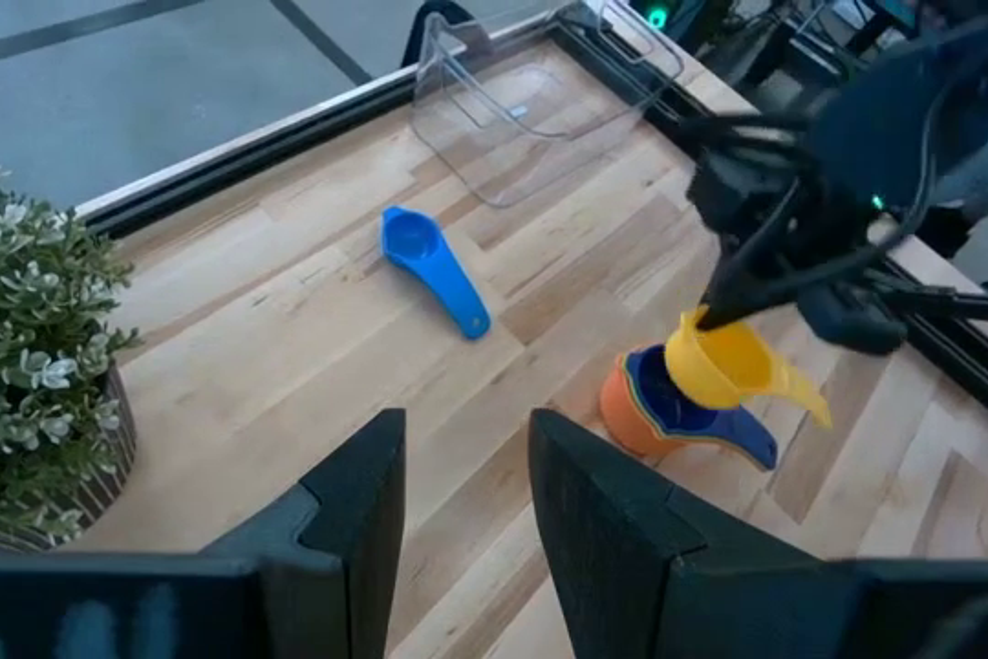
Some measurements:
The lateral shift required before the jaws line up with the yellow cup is 207 millimeters right.
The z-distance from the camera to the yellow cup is 425 millimeters.
